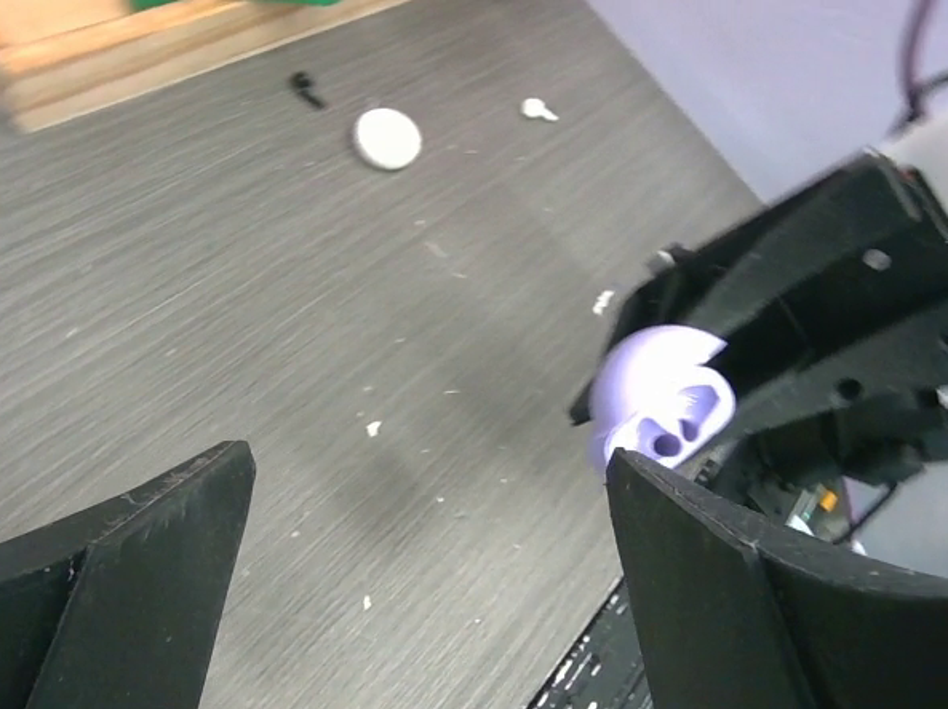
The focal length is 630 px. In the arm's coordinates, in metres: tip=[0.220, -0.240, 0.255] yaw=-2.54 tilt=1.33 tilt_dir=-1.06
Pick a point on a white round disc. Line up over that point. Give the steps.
White round disc: pixel (389, 139)
Going straight down, the gripper lands at: (276, 581)
Offset right in the image ≈ 0.044 m
Offset up in the image ≈ 0.322 m
Image right, in the arm's axes = (cos(yaw), sin(yaw)) = (cos(-2.54), sin(-2.54)) = (-0.824, -0.566)
Image up, in the arm's axes = (-sin(yaw), cos(yaw)) = (0.566, -0.824)
Move = offset right × image right + offset up × image up = 0.044 × (-0.824, -0.566) + 0.322 × (0.566, -0.824) = (0.146, -0.290) m
Target = tip + move = (0.220, -0.240) + (0.146, -0.290) = (0.366, -0.530) m
Distance to move = √(0.146² + (-0.290)²) = 0.325 m
Lined up before moving (within 0.02 m)? 0.325 ≥ 0.02, so no
